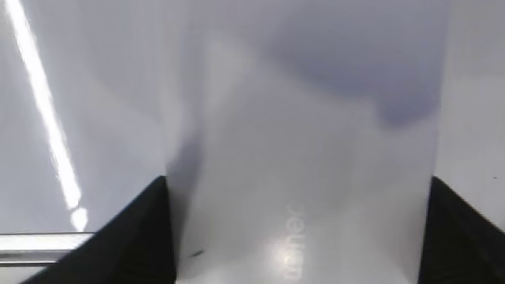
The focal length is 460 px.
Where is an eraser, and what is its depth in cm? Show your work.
Pixel: (301, 115)
Endpoints: (182, 141), (436, 143)
Span in the image = √((436 - 182)² + (143 - 141)²) = 254 px
Real span ≈ 5.6 cm
Depth = focal length · real span / span in the image = 460 · 5.6 / 254 = 10.1 cm
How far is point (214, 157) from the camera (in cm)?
10.2
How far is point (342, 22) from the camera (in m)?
0.09
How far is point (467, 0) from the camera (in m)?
0.18
